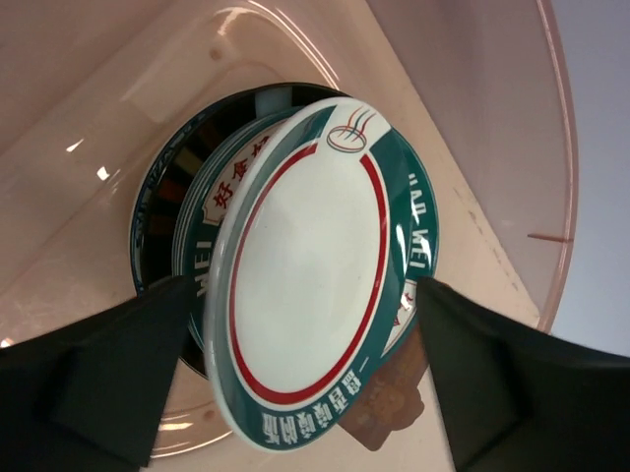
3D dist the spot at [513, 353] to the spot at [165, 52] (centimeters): 26
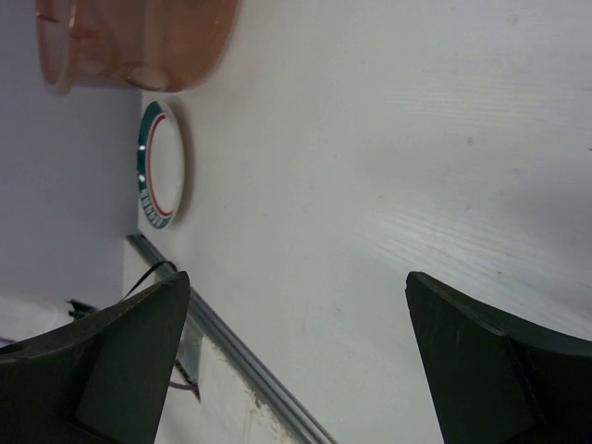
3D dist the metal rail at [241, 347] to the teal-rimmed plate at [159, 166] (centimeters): 33
